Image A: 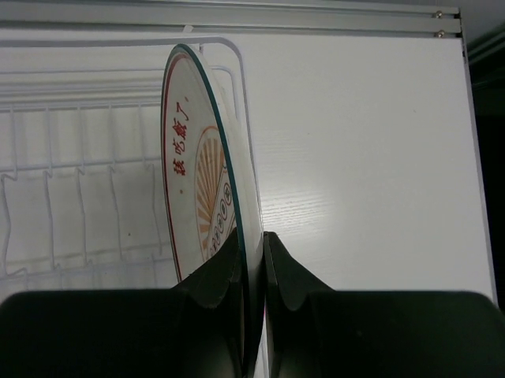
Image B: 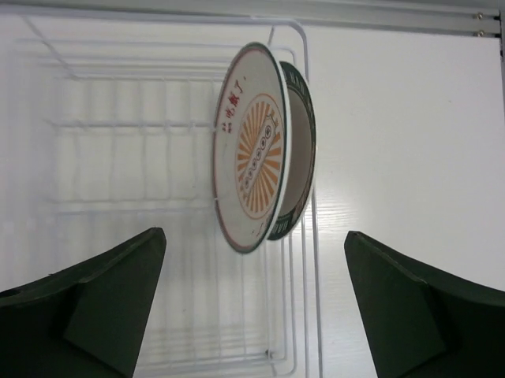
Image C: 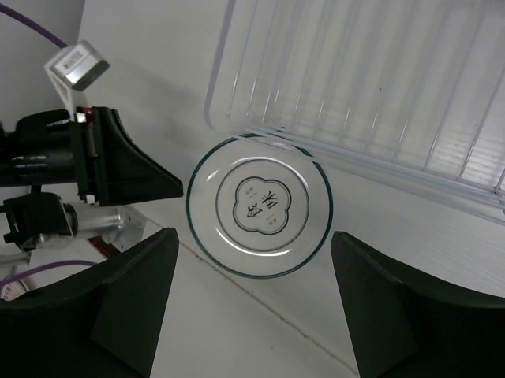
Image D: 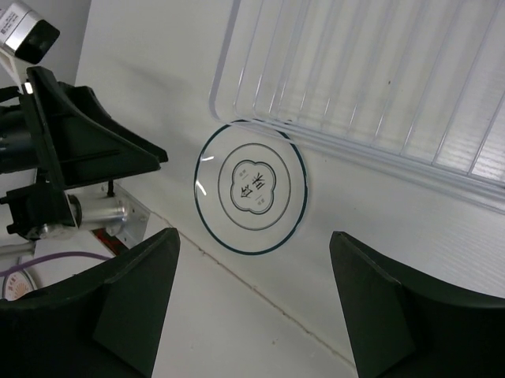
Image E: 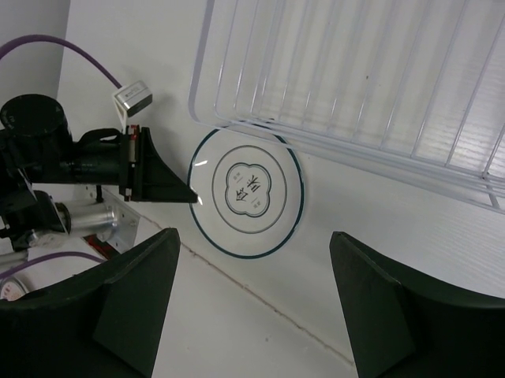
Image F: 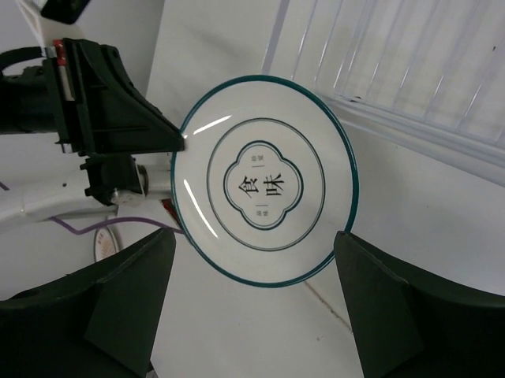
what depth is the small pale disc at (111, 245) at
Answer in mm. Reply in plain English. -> In this image, the depth of the small pale disc at (111, 245) is roughly 874mm.
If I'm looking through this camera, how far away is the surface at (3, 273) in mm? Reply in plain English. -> Along the camera's viewing axis, the surface at (3, 273) is 862mm out.
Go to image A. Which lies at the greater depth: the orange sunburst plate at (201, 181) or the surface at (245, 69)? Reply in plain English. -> Checking the orange sunburst plate at (201, 181) against the surface at (245, 69), the farther from the camera turns out to be the surface at (245, 69).
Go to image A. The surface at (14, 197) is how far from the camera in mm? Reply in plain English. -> The camera sees the surface at (14, 197) at a depth of 319mm.
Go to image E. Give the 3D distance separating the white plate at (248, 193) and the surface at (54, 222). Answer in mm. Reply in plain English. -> Measured point to point, the white plate at (248, 193) and the surface at (54, 222) are 305mm apart.
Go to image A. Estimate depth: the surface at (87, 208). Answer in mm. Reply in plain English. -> The distance between the camera and the surface at (87, 208) comes out to 333mm.
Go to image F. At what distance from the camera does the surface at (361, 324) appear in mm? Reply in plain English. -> The surface at (361, 324) appears at a camera distance of 112mm.
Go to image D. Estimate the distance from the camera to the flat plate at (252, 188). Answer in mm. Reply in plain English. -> The distance from the camera to the flat plate at (252, 188) is 427mm.
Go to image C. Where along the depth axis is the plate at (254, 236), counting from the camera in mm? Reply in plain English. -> The range from the camera to the plate at (254, 236) is 427mm.
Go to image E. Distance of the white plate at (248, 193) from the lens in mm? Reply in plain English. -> The image puts the white plate at (248, 193) at a depth of 419mm.
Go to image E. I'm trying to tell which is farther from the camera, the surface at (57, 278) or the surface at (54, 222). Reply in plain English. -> When the surface at (57, 278) and the surface at (54, 222) are compared by camera distance, the farther is the surface at (57, 278).
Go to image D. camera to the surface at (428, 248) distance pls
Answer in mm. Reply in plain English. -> The surface at (428, 248) appears at a camera distance of 315mm.
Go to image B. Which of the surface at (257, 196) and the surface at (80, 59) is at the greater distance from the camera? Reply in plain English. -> Of the surface at (257, 196) and the surface at (80, 59), the more remote from the camera is the surface at (80, 59).
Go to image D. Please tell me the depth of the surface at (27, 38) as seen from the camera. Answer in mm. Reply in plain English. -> The surface at (27, 38) has a depth from the camera of 271mm.
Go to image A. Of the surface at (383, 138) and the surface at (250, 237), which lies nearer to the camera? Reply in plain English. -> Between the surface at (383, 138) and the surface at (250, 237), the lens is nearest to the surface at (250, 237).
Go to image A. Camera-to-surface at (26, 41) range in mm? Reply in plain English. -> The surface at (26, 41) has a depth from the camera of 331mm.
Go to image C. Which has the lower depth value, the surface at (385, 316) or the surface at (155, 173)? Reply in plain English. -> From the camera's viewpoint, the closer of the surface at (385, 316) and the surface at (155, 173) is the surface at (385, 316).
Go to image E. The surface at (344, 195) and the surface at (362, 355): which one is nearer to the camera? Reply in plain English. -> Checking the surface at (344, 195) against the surface at (362, 355), the one with less depth is the surface at (362, 355).
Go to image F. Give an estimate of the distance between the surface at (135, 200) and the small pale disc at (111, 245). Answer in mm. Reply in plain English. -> The estimated distance from the small pale disc at (111, 245) to the surface at (135, 200) is 426mm.
